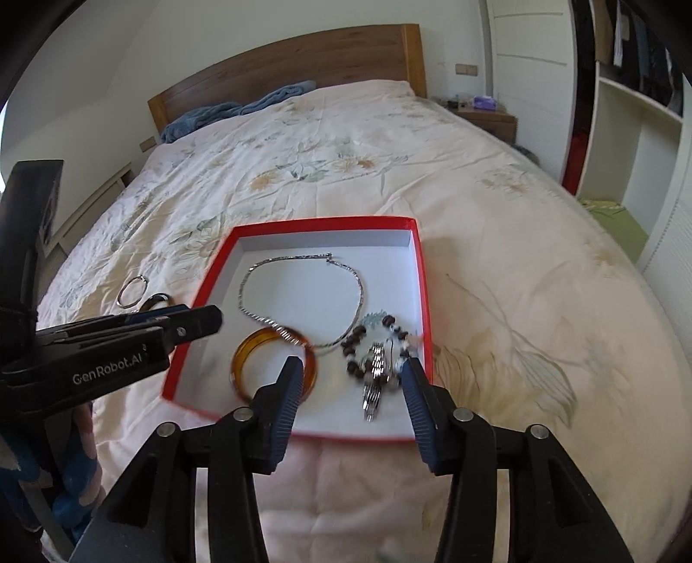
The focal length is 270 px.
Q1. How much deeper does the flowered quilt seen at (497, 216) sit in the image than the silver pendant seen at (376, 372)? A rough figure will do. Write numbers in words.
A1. eighty-one millimetres

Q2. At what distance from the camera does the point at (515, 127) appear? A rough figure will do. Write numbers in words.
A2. one thousand one hundred sixty-two millimetres

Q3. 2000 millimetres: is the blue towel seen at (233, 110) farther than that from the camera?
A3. no

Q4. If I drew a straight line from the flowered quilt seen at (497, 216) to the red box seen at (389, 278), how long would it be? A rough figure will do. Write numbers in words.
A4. one hundred fifty-eight millimetres

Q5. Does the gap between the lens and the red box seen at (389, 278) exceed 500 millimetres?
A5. no

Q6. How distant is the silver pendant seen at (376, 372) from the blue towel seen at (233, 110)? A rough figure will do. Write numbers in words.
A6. one thousand five hundred eighty-eight millimetres

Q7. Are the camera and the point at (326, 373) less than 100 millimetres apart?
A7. no

